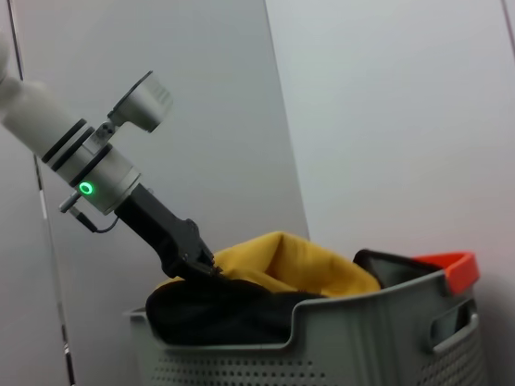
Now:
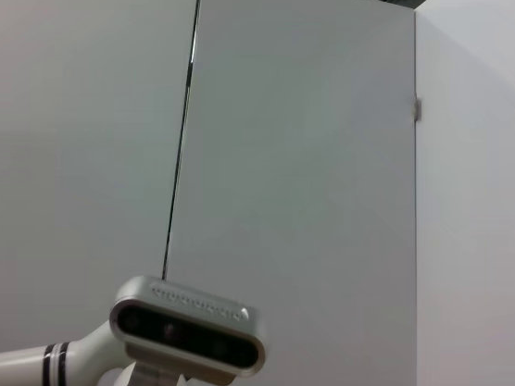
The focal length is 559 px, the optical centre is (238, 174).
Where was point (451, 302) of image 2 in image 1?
[309, 76]
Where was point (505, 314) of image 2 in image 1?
[355, 68]
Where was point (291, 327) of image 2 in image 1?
[171, 137]
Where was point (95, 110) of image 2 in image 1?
out of view
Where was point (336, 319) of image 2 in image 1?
[212, 120]
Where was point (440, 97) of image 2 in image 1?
out of view
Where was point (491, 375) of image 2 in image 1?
[352, 126]
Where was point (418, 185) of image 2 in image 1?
out of view
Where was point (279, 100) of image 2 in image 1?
out of view
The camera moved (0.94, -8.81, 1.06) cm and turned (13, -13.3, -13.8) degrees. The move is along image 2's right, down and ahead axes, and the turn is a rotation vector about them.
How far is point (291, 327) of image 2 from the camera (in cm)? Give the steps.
Match in image 1: (171, 137)
Lens distortion: small
With the camera's turn undone = (171, 137) rotated by (-13, 13.3, 13.8) degrees = (296, 265)
Parallax in y = 265 − 327 = -62 px
Pixels from centre = 265 − 174 = 91 px
Depth = (focal length × move down − pixels from centre × move ahead) ÷ parallax = (559 × (-8.81) − 91 × 1.06) ÷ (-62) = (-4924.79 − 96.46) ÷ (-62) = -5021.25 ÷ (-62) = 81.0 cm
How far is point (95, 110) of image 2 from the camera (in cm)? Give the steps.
Match in image 1: out of view, so can't triangulate
Estimated depth ≈ 86.2 cm
